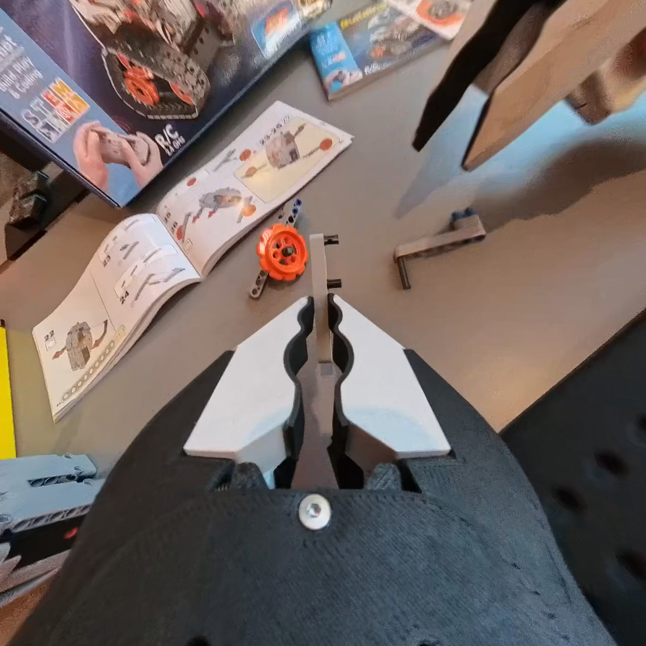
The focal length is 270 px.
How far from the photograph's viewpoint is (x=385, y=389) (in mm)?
80

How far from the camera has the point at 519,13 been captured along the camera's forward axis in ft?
0.409

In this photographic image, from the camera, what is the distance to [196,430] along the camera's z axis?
0.069 metres

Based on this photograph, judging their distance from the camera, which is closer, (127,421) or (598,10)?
(598,10)

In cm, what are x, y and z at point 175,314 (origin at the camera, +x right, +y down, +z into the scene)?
(-13.0, -0.7, 23.8)

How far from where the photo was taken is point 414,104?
233 millimetres

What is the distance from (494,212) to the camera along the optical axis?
17.7cm

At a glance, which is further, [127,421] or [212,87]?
[212,87]

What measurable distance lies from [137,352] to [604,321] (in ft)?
1.061

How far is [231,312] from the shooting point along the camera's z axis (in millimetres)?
219

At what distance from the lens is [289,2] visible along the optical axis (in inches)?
10.68

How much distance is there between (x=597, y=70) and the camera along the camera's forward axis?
10.4cm

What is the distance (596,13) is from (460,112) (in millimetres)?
143

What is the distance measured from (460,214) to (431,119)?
0.061 m

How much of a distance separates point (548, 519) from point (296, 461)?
119mm

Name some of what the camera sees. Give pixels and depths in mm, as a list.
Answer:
- blue kit box (105, 87): 242 mm
- pale grey beam (319, 272): 147 mm
- open instruction booklet (168, 265): 241 mm
- orange wheel (282, 251): 192 mm

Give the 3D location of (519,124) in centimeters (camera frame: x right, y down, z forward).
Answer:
(7.9, -8.0, 10.9)

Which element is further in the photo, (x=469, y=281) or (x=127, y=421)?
(x=127, y=421)
